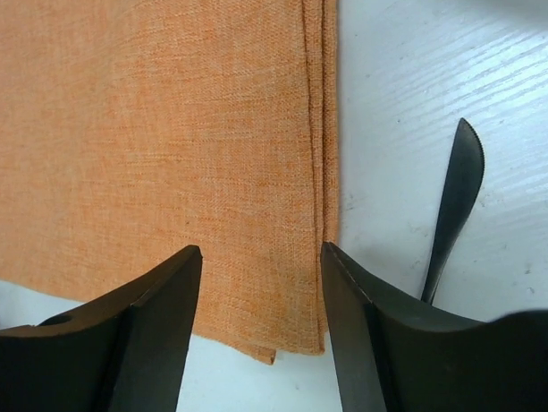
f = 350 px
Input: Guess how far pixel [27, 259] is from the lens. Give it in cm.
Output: 38.9cm
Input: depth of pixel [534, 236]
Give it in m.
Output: 0.149m
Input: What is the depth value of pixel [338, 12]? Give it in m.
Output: 0.184m
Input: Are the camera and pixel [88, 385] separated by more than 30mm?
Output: yes
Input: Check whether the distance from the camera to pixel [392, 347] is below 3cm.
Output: no
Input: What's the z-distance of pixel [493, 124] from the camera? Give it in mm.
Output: 153mm
